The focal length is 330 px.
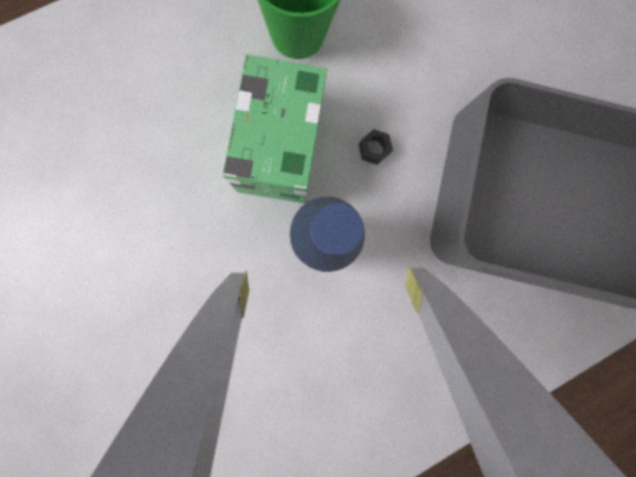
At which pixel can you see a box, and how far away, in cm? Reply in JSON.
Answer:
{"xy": [275, 128], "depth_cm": 28.0}

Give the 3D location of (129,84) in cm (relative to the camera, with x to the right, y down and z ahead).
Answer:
(-21.4, -17.5, 35.3)

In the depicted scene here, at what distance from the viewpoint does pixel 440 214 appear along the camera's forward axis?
14.16 inches

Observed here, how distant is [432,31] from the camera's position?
385 mm

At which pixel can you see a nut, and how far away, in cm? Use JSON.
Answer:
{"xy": [378, 138], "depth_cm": 36.4}

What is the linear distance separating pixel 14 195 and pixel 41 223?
4.3 centimetres

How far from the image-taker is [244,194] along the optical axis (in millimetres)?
359

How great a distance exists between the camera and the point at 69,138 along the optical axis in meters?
0.345

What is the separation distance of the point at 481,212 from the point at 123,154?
0.405 meters

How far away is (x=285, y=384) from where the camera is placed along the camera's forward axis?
0.355 metres

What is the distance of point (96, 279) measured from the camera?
1.124 feet

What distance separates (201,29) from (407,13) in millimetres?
244

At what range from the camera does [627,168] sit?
393 millimetres

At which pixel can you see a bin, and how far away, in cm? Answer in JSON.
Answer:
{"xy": [582, 199], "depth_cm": 38.7}

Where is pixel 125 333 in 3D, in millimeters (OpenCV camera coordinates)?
(-203, 99, 343)

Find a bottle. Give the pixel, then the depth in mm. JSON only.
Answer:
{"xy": [327, 233], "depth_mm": 190}

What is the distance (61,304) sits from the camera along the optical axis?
33.9cm
